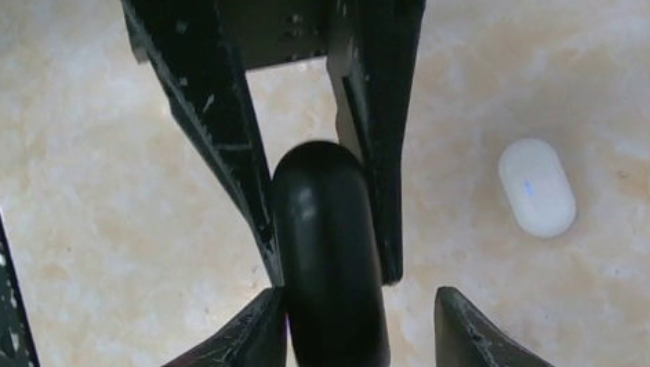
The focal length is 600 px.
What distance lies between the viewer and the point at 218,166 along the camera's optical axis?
0.167m

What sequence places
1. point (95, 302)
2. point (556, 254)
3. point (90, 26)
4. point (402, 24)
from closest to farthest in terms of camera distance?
point (402, 24) → point (556, 254) → point (95, 302) → point (90, 26)

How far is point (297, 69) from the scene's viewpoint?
0.447 meters

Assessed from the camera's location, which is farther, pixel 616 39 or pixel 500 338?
pixel 616 39

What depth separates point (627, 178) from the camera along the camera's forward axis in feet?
1.266

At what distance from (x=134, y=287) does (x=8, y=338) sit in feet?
0.343

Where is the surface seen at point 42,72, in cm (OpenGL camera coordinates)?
(-21.9, 8.6, -49.1)

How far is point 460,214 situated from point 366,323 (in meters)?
0.276

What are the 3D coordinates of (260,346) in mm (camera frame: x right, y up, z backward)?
(-11, -29, -107)

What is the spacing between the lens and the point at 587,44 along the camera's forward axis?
1.333 feet

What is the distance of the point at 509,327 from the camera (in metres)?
0.386

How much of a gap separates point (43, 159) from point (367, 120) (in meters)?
0.396

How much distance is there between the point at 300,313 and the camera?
14.4 cm

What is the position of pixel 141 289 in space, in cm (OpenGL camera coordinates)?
(-13.2, -7.7, -44.4)

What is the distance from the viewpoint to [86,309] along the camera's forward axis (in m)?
0.450

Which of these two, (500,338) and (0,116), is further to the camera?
(0,116)

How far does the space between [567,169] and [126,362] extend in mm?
341

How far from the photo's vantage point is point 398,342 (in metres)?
0.400

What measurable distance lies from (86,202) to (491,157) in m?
0.301

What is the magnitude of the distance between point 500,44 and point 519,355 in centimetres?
36.0

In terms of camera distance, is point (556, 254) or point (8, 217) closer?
point (556, 254)

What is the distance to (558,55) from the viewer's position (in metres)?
0.409

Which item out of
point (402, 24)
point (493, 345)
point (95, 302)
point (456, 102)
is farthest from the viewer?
point (95, 302)
